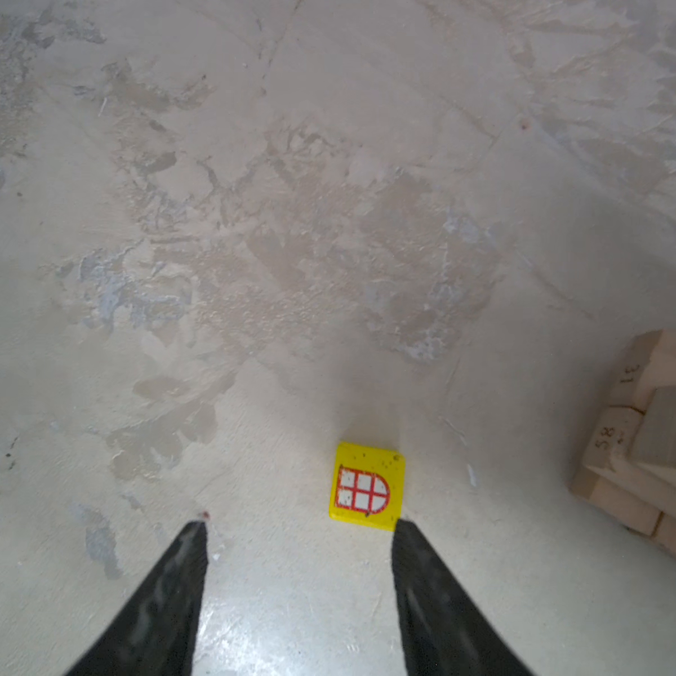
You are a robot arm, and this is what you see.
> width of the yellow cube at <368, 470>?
approximately 2.8 centimeters
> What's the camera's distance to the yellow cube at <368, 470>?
approximately 15.9 centimeters
